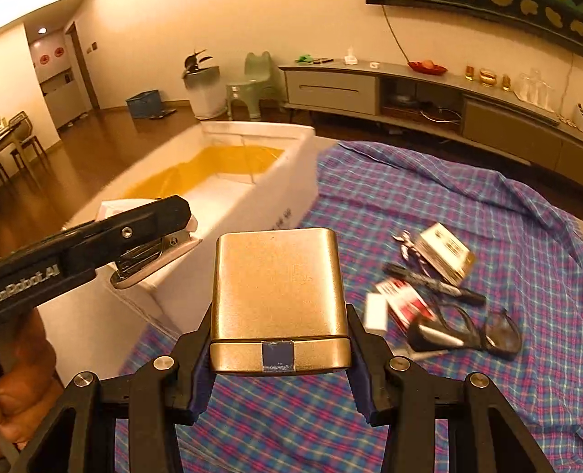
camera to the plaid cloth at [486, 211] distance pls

38.6 centimeters.

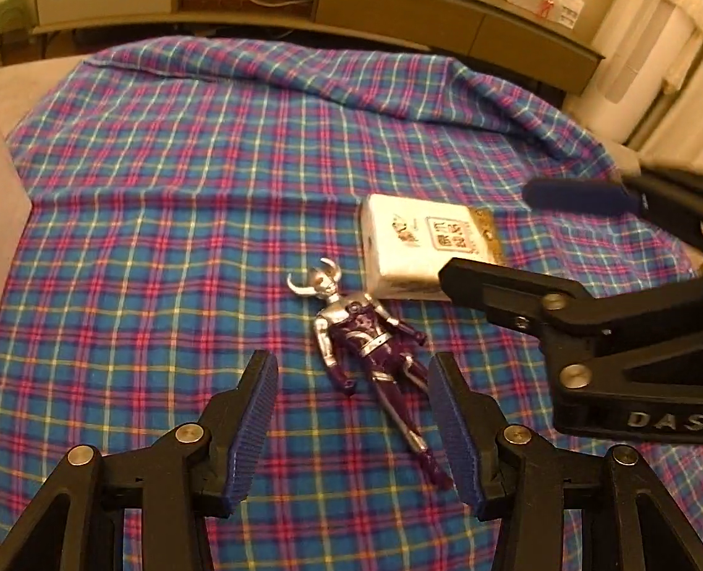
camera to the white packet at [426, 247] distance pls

17.6 centimeters.

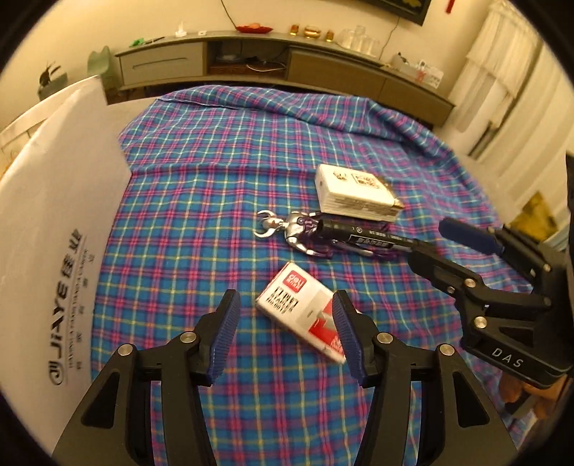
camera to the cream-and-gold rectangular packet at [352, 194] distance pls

17.0 centimeters.

